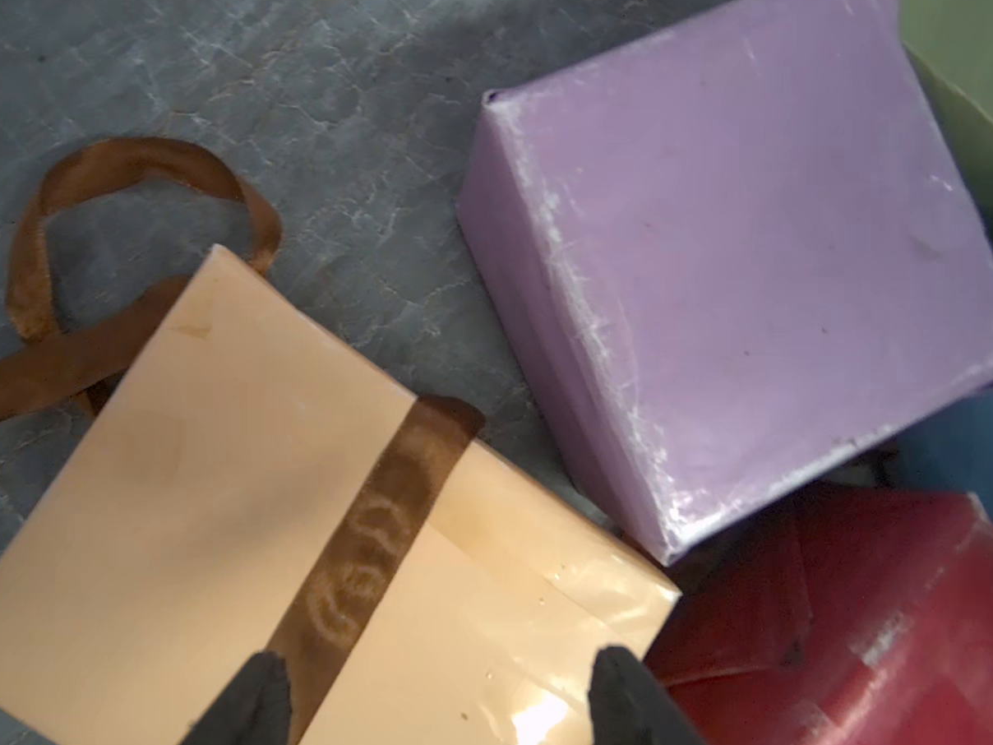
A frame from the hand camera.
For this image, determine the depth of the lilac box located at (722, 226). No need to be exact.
6 inches.
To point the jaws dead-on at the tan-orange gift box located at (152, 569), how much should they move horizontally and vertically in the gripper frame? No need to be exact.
Left 3 inches and down 1 inch.
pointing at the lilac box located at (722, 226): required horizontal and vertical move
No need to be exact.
Right 3 inches and up 2 inches.
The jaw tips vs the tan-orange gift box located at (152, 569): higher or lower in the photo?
The jaw tips are lower in the photo.
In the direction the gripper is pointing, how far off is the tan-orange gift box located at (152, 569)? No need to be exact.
2 inches.
